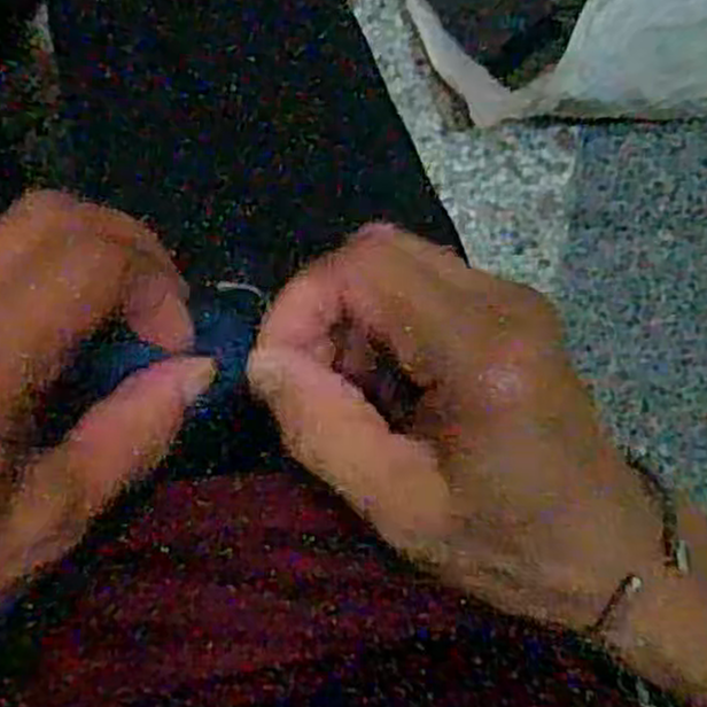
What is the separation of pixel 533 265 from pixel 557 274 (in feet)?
0.082

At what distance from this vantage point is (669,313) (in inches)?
34.27

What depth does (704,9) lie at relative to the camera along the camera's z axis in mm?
655

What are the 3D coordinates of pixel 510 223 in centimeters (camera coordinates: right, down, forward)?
(14.4, -12.2, 83.0)

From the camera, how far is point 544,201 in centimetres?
83.1

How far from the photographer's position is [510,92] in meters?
0.777

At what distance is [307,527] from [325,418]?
52 mm

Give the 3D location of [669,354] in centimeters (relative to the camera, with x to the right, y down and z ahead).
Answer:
(29.8, -0.3, 87.2)

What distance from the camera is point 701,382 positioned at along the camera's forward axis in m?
0.882

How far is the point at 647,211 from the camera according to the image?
0.852 metres

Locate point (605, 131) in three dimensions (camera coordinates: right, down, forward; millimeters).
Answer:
(233, -207, 827)

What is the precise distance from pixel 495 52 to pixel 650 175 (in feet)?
0.639

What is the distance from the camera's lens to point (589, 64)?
25.28 inches

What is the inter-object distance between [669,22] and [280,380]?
0.535m

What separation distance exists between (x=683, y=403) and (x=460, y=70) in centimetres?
37.9

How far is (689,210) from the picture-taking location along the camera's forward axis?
0.861m

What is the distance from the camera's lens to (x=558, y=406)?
10.01 inches
